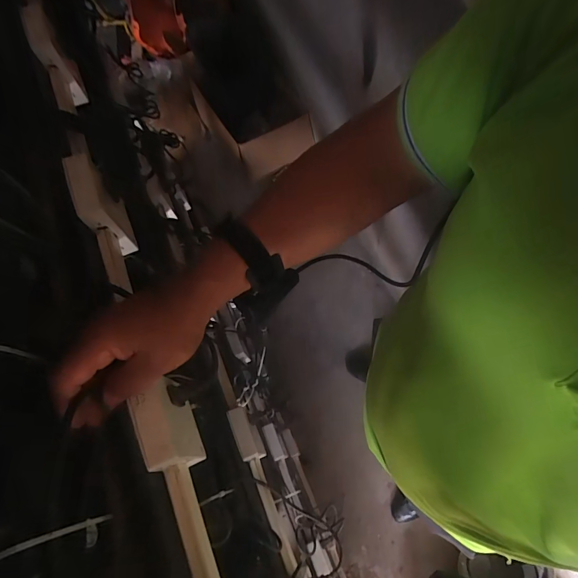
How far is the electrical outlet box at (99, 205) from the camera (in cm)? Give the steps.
Edges: (63, 159), (132, 254)
Real span ≈ 13.8 cm
Span in the image = √((132 − 63)² + (254 − 159)²) = 117 px
Focal length ≈ 380 px
Distance from the camera = focal length × real span ÷ span in the image = 380 × 13.8 ÷ 117 = 44.8 cm
